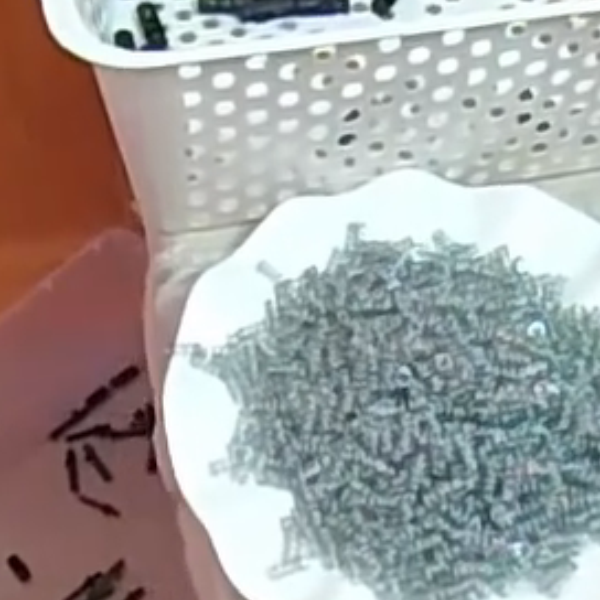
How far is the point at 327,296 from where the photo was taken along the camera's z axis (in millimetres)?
460

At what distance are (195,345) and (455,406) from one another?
99 millimetres

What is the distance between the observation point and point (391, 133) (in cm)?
47.0

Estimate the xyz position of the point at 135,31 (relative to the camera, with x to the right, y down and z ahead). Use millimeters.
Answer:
(-72, -118, 563)

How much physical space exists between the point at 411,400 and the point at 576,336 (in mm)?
73

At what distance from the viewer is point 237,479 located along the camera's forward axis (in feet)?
1.42

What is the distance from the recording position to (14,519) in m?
0.96

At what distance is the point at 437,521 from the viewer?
0.41 m

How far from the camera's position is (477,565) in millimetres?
407

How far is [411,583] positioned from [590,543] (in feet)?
0.20

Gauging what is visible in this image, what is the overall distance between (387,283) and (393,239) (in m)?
0.04

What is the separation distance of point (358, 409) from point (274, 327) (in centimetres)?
5.4

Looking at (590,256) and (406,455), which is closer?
(406,455)

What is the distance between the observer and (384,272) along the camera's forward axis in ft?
1.54

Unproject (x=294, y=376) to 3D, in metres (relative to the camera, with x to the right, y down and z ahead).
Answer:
(-0.002, 0.026, 0.445)

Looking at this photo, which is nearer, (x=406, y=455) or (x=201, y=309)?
(x=406, y=455)

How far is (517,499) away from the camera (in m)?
0.41

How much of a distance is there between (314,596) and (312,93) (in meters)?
0.17

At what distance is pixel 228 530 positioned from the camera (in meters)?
0.42

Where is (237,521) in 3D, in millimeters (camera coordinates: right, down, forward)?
(-20, 71, 422)
